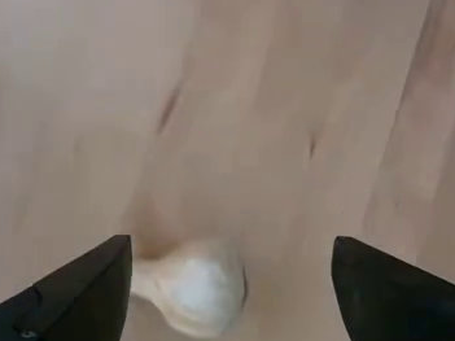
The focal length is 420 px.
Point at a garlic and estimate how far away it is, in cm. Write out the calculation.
Position in the image: (191, 282)
Endpoints: (188, 243), (188, 335)
Size in pixels = 335 − 243 = 92 px
Actual size ≈ 4.4 cm
Depth = focal length × actual size ÷ size in pixels = 420 × 4.4 ÷ 92 = 20.1 cm
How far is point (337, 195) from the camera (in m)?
0.259
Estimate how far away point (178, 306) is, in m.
0.193
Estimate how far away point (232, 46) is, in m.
0.236
